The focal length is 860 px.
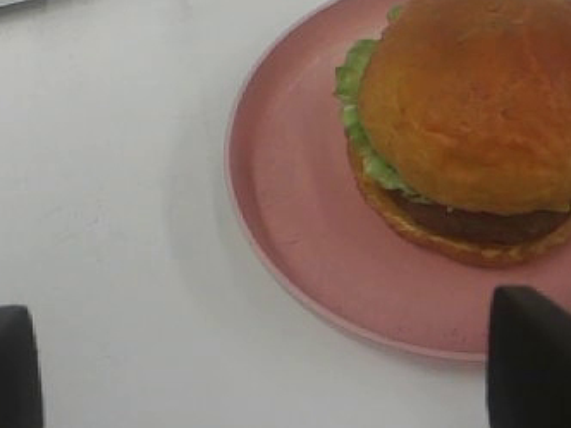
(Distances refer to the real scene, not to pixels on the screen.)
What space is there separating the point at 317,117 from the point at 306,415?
14.8 centimetres

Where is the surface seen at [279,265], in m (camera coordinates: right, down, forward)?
(-0.003, 0.023, 0.387)

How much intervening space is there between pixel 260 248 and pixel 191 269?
1.71 inches

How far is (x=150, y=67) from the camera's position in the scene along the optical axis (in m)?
0.473

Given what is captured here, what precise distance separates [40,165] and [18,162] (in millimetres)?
13

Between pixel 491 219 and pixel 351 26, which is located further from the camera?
pixel 351 26

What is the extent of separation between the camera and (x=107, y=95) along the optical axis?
1.528ft

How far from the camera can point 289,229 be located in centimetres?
40.3

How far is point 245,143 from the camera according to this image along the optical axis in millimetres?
420

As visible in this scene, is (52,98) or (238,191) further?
(52,98)

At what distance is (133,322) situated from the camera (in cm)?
39.6

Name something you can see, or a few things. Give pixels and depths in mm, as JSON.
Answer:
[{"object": "pink plate", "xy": [300, 217], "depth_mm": 408}, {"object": "burger", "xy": [492, 116], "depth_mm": 311}]

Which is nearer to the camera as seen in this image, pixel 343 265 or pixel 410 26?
pixel 410 26

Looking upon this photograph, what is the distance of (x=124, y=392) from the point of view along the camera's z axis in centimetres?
37.9

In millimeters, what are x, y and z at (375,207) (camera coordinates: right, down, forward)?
(39, -3, 378)

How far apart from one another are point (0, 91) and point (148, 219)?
5.00 inches

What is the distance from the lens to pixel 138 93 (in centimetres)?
46.4

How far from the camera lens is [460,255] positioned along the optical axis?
1.239ft
